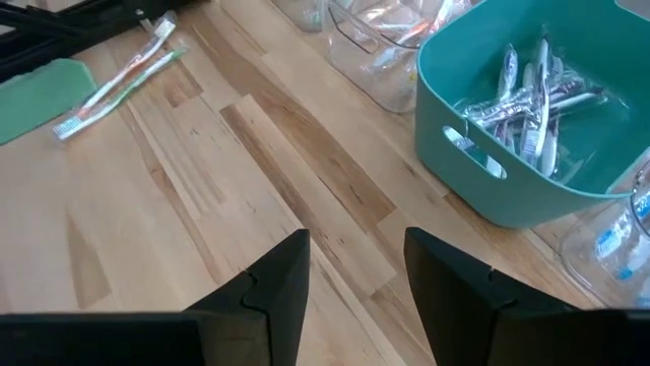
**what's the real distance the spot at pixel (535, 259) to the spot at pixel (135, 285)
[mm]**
Approximately 377 millimetres

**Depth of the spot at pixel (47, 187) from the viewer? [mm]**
Approximately 360 millimetres

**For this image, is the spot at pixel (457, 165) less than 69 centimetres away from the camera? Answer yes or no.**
Yes

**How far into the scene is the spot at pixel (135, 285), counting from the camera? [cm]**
Approximately 30.8 centimetres

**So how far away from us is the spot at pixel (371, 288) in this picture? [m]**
Approximately 0.299 metres

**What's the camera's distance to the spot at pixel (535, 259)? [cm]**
Approximately 30.4 centimetres

